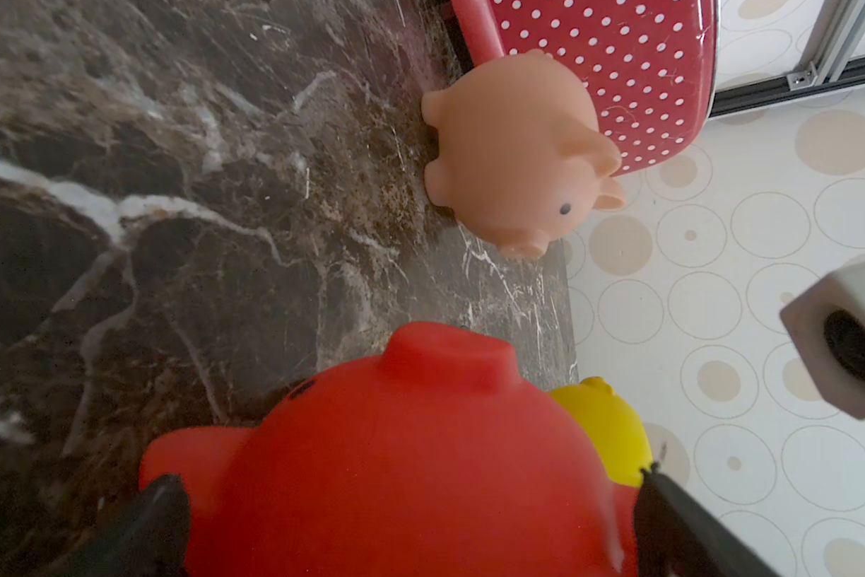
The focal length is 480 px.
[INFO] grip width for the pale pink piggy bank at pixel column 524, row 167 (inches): 4.2
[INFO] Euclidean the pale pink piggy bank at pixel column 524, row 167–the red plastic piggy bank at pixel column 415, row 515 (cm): 20.9
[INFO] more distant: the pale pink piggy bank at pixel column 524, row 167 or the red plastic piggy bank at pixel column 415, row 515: pale pink piggy bank
